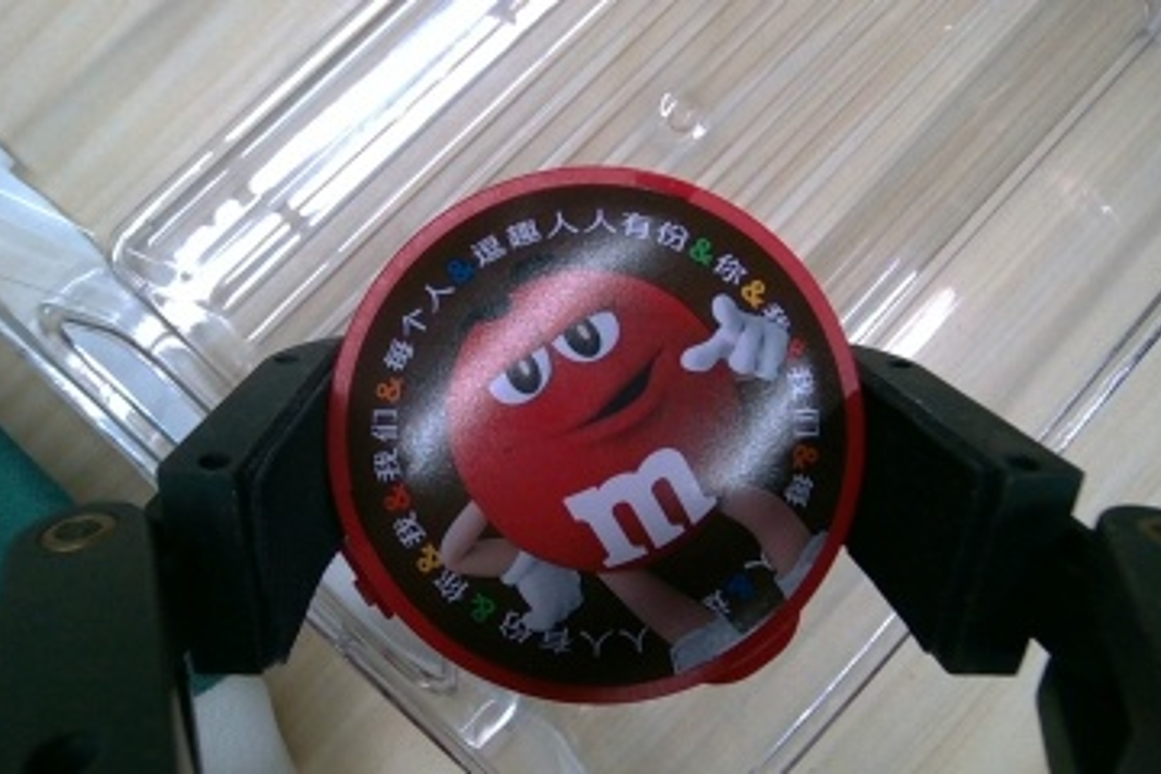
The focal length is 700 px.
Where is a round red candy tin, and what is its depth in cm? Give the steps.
Location: (598, 395)
Edges: (596, 169), (596, 701)
Span in pixels = 701 − 169 = 532 px
Physical span ≈ 5.8 cm
Distance = focal length × physical span / span in pixels = 700 × 5.8 / 532 = 7.6 cm
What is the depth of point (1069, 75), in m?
0.195
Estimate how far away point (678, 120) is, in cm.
18.3
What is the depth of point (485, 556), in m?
0.075
